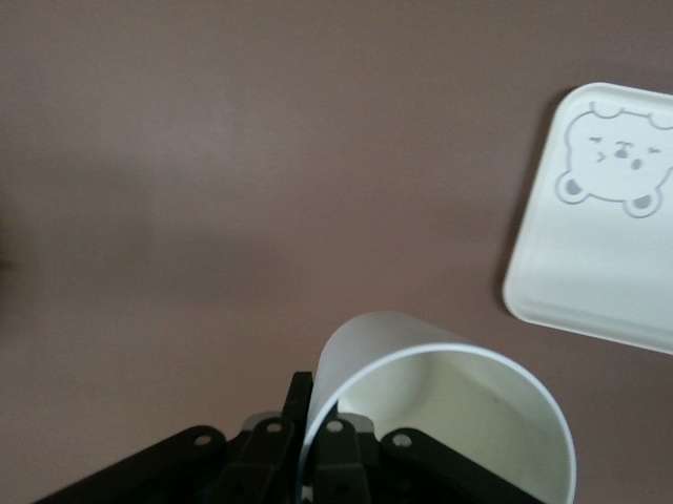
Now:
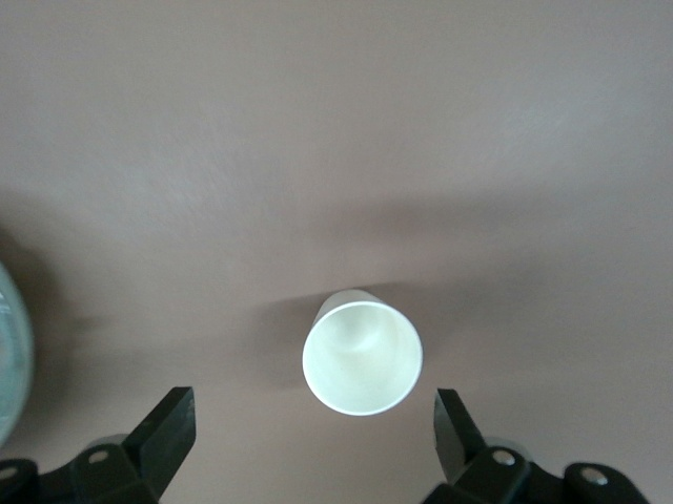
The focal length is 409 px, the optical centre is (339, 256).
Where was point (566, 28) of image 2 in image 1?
[389, 136]
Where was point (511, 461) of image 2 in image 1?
on the gripper
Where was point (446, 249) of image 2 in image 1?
[257, 285]
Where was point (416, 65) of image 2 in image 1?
[260, 138]
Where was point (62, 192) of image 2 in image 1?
out of view
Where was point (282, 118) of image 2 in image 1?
[153, 155]
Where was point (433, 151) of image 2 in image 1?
[261, 208]
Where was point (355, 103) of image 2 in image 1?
[208, 156]
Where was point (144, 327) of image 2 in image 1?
[35, 278]
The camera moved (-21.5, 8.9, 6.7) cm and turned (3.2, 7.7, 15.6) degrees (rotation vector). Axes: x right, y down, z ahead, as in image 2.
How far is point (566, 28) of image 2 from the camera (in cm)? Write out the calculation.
Same point in image 1: (389, 136)
Lens distortion: small
Without the rotation = (389, 136) rotated by (-3.2, -7.7, -15.6) degrees = (304, 159)
Shift in x = 304 - 566 = -262 px
Pixels from centre = 304 - 339 = -35 px
Depth = (focal length * move right - pixels from centre * move ahead) / shift = (409 * (-21.5) - (-35) * 6.7) / (-262) = (-8793.5 - (-234.5)) / (-262) = -8559 / (-262) = 32.7 cm
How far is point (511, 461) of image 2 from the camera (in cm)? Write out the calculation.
Same point in image 1: it moves with the camera, so can't triangulate
Estimated depth: about 10.1 cm
